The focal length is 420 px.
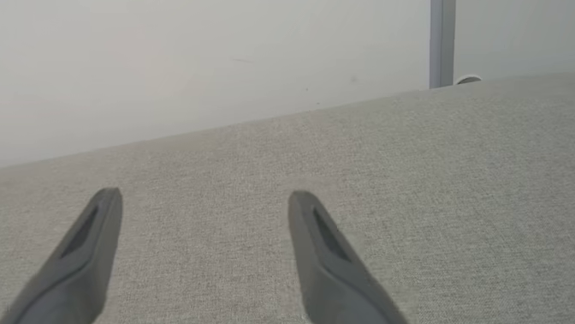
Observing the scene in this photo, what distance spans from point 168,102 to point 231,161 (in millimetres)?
264

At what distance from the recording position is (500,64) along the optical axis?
0.69 m

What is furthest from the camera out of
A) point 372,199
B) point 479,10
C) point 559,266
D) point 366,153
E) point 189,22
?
point 479,10

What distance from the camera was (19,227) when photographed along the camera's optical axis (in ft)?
1.11

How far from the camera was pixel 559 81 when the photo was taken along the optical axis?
44.0 centimetres

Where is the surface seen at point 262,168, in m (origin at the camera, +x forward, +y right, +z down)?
(0.361, -0.021, 0.005)

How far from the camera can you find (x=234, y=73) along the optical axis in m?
0.58

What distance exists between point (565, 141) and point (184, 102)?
430 millimetres

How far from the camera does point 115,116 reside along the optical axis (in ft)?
1.96

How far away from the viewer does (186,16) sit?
534 millimetres

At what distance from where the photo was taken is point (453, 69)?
67.0 centimetres

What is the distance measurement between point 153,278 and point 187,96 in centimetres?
36.8

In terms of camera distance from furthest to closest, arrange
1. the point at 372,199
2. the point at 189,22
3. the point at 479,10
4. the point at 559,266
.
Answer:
the point at 479,10 > the point at 189,22 > the point at 372,199 > the point at 559,266

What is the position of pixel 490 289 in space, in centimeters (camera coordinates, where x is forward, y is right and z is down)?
(24.8, 10.2, 6.4)

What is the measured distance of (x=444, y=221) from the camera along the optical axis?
289 millimetres

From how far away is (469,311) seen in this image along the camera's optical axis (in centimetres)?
23.8

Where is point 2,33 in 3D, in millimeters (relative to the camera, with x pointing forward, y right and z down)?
(508, -385, -175)

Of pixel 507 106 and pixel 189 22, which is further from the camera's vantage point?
pixel 189 22

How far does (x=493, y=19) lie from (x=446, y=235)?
48.5 centimetres

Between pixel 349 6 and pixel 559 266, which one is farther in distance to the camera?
pixel 349 6

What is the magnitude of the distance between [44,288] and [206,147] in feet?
1.11

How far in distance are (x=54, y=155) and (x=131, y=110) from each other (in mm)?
157

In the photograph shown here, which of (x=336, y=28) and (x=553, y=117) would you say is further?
(x=336, y=28)
